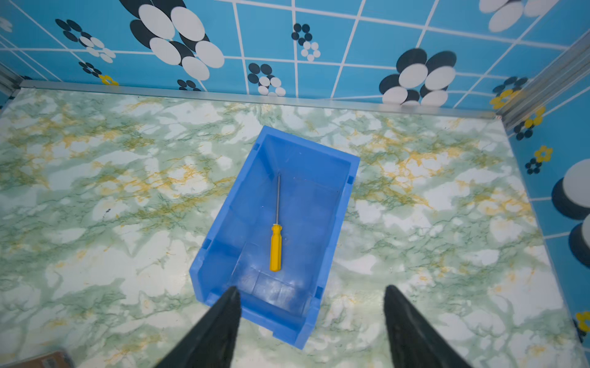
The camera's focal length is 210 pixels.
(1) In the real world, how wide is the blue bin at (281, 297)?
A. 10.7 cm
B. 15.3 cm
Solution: B.
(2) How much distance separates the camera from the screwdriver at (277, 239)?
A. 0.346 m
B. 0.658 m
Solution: A.
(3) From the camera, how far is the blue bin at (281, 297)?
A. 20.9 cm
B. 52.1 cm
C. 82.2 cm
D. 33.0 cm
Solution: D.
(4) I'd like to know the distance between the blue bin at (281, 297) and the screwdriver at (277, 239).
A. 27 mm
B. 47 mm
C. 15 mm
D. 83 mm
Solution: D.
